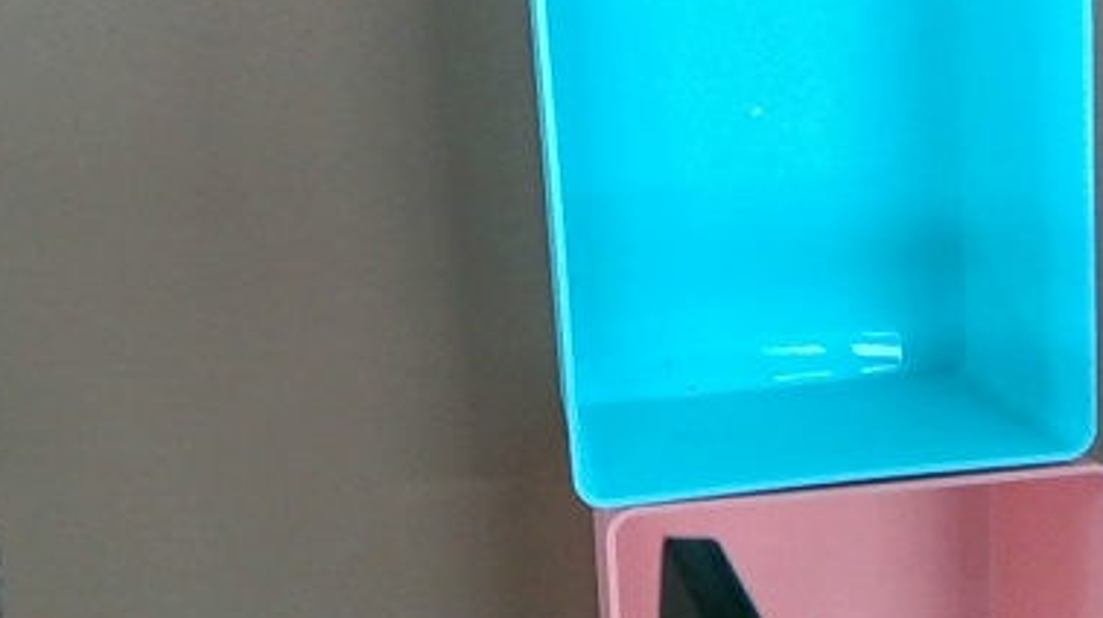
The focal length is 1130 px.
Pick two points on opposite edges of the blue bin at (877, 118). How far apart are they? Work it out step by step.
Actual size ≈ 25.1 cm
Endpoints: (545, 144), (1089, 102)
Size in the image = √((1089 - 545)² + (144 - 102)²) = 546 px
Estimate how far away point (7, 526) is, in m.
0.61
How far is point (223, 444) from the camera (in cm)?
61.0
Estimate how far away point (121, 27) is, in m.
0.59
